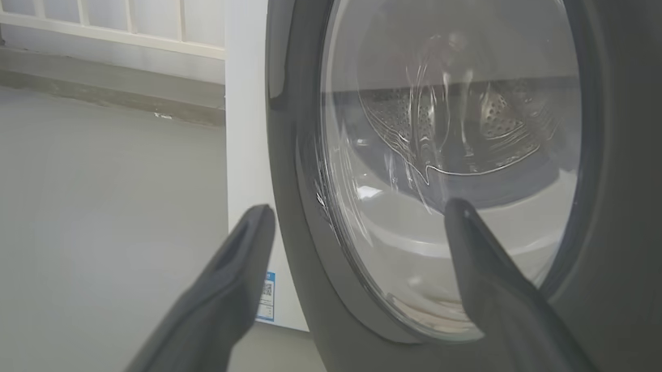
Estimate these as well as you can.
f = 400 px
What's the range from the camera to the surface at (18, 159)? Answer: 112.7 cm
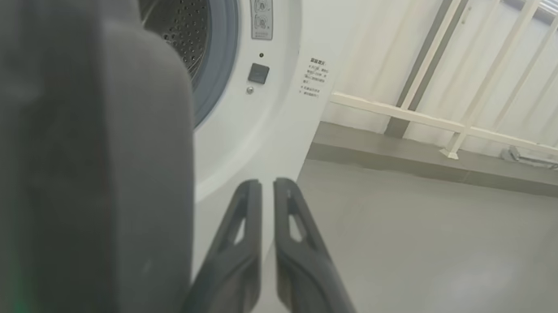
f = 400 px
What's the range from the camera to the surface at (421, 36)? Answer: 164.8 cm
